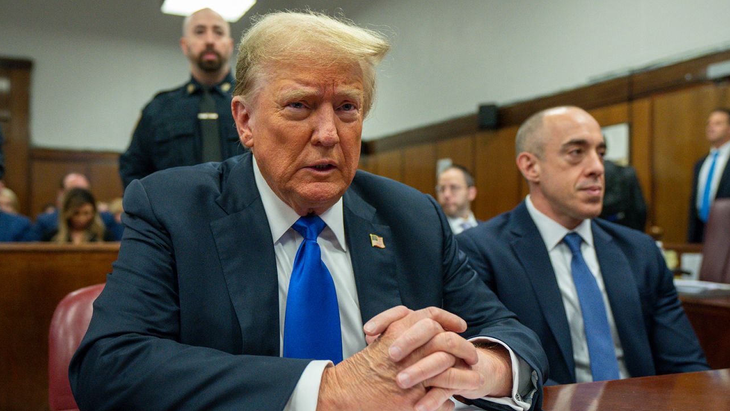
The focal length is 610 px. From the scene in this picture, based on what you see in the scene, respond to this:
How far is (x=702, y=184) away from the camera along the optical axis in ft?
19.4

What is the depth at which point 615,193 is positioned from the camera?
509cm

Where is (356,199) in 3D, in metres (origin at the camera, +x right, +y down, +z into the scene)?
(-0.02, -0.02, 1.54)

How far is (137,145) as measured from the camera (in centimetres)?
291

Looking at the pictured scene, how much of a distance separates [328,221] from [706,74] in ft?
19.0

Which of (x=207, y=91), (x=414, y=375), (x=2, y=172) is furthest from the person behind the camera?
(x=2, y=172)

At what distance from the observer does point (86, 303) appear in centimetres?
144

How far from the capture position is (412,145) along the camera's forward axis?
1071 centimetres

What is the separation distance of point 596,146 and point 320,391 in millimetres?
1676

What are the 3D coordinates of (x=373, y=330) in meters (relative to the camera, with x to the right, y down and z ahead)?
(0.02, 0.22, 1.08)

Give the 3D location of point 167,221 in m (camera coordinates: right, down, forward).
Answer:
(-0.41, 0.03, 1.27)

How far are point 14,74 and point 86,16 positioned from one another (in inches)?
66.6

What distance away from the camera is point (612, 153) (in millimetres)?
6980

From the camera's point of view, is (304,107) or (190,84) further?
(190,84)

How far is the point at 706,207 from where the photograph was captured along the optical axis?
19.4 ft

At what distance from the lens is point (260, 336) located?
1250 millimetres

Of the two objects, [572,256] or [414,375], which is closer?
[414,375]

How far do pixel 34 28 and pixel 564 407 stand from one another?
41.0 ft

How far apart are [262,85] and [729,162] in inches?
220

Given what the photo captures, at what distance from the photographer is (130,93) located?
1212 cm

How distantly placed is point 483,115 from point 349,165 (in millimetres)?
7572

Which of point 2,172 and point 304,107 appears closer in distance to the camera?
point 304,107

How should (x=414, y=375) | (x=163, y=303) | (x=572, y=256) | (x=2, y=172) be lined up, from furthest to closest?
(x=2, y=172) > (x=572, y=256) > (x=163, y=303) > (x=414, y=375)
